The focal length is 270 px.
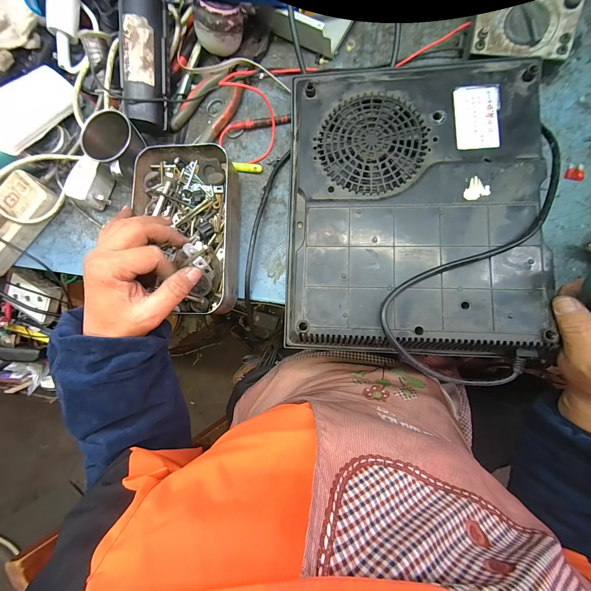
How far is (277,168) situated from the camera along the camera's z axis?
363 mm

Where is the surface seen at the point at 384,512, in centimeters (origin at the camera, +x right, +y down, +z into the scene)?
(6.3, 15.3, 18.9)

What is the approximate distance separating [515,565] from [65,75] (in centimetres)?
74.6

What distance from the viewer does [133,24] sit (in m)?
0.326

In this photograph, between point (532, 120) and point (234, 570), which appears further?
point (532, 120)

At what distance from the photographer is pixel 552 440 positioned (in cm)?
30.0

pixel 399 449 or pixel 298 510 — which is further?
pixel 399 449

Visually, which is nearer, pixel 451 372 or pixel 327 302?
pixel 327 302

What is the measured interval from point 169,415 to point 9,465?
5.812ft

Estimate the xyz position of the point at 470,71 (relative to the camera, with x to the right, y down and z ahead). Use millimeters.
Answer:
(201, -257, 307)

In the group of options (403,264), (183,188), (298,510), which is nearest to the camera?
(298,510)

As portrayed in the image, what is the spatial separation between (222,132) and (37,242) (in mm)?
328

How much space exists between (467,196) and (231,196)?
26.9 cm

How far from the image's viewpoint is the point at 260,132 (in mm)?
382

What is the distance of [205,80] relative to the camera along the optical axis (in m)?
0.387

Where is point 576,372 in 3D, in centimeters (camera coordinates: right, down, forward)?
(27.2, 7.4, 25.9)

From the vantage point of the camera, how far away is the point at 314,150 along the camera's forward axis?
318 mm

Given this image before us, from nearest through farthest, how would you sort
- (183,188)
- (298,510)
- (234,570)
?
(234,570)
(298,510)
(183,188)

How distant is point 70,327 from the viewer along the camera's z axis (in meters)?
0.261

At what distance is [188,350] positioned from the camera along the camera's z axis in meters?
1.172

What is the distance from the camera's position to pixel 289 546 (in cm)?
16.4

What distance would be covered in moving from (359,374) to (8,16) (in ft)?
2.266

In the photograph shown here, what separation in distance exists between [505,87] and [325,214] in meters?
0.244
